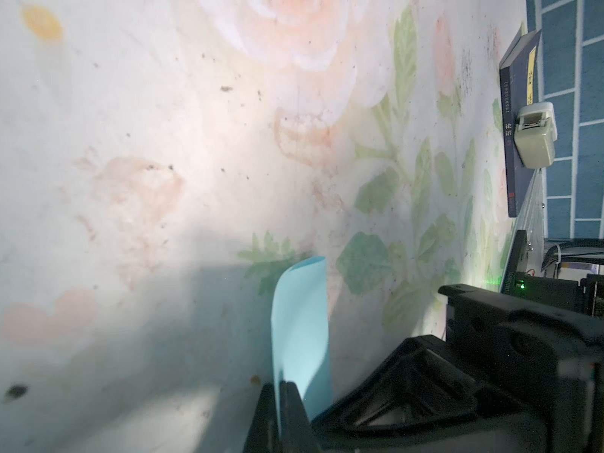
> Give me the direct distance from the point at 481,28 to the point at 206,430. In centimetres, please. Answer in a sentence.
distance from the point at 481,28 to the point at 206,430 is roughly 34.1 cm
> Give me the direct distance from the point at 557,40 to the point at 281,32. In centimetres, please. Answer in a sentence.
distance from the point at 557,40 to the point at 281,32 is roughly 54.6 cm
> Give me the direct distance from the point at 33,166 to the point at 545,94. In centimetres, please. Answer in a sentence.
distance from the point at 33,166 to the point at 545,94 is roughly 66.2 cm
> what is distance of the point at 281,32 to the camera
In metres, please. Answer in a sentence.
In this image, the depth of the point at 281,32 is roughly 0.094 m.
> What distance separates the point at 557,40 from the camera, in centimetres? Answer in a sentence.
From the lens, the point at 557,40 is about 43.2 cm away.
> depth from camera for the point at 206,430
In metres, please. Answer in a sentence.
The point at 206,430 sits 0.075 m from the camera.
